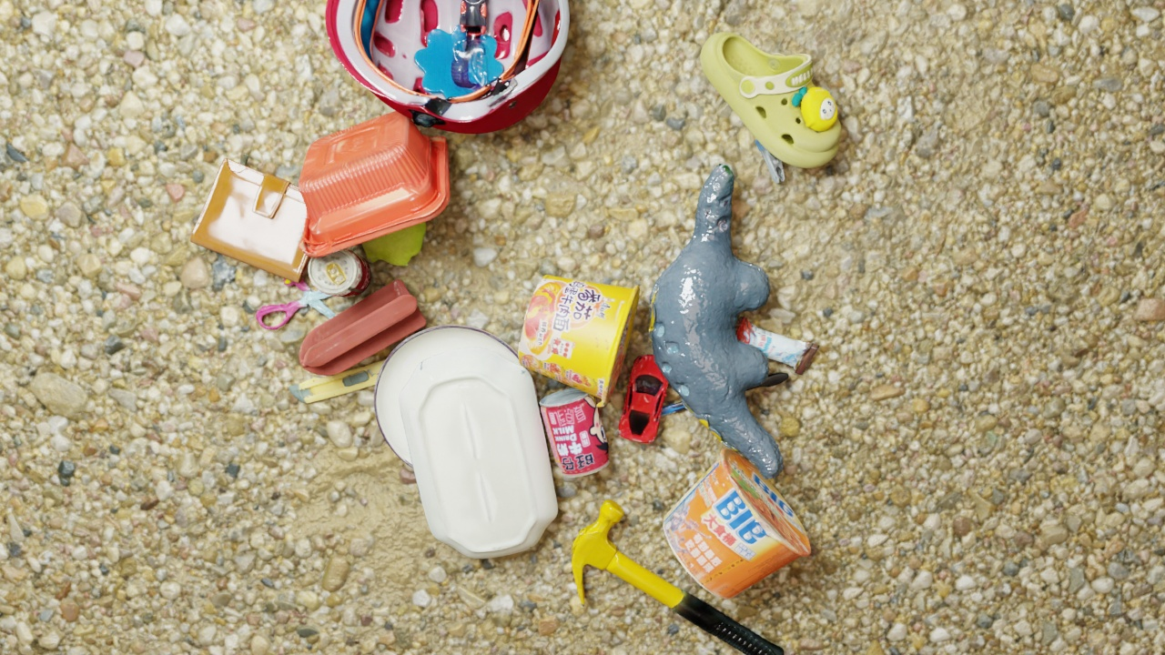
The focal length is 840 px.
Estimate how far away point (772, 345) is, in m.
0.98
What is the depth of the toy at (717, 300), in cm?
94.8
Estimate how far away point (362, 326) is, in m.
0.92
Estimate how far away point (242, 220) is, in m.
0.95
